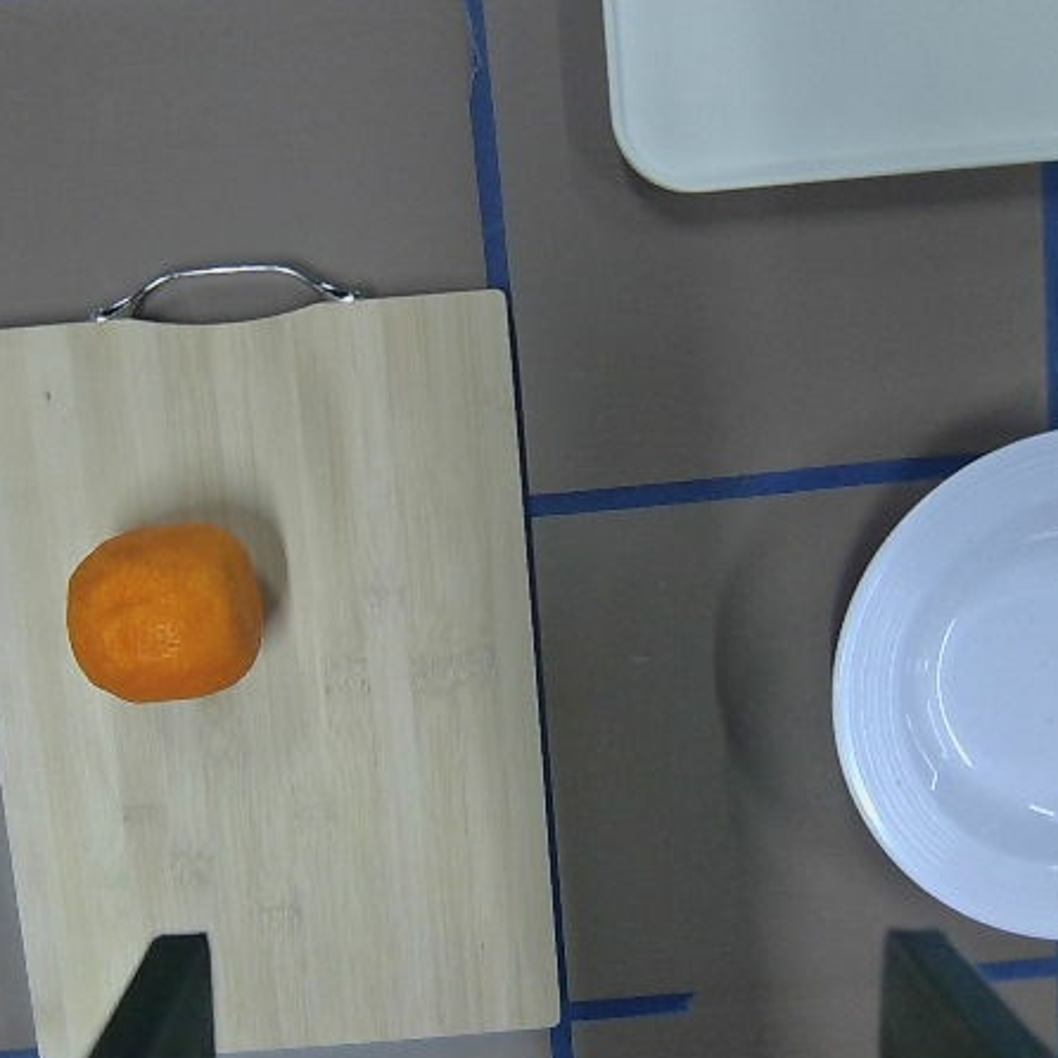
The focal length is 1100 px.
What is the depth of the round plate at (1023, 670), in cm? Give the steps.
Actual size: about 21.6 cm
Edges: (1018, 442), (1018, 931)
Apparent size = 931 - 442 = 489 px
Distance = focal length * actual size / apparent size = 1100 * 21.6 / 489 = 48.6 cm
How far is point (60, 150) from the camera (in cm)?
46.9
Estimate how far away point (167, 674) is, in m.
0.425
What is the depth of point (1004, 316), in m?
0.481
